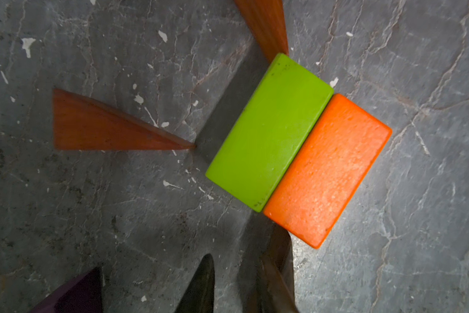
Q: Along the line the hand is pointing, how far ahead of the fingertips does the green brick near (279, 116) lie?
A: 2.3 cm
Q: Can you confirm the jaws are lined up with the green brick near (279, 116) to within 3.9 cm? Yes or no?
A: no
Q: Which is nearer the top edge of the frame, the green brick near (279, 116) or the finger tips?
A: the green brick near (279, 116)
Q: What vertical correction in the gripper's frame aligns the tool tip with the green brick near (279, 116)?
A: 5.9 cm up
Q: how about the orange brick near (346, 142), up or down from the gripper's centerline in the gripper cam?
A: up
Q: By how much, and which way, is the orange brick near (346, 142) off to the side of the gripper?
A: 4.6 cm right
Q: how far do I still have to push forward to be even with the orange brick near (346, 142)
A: 1.7 cm
